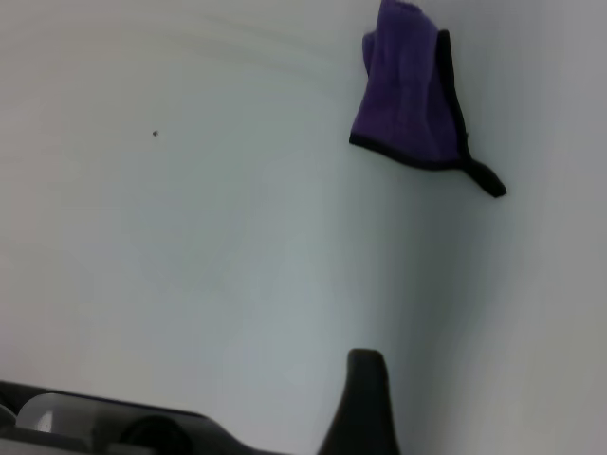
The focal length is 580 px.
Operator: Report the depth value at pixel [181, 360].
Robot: approx. 19.9 inches
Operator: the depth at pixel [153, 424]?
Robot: approx. 20.1 inches
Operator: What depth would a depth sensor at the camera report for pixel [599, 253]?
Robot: approx. 18.6 inches
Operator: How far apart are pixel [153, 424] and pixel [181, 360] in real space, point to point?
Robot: approx. 2.5 inches
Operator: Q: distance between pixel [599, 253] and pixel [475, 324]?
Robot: approx. 4.5 inches
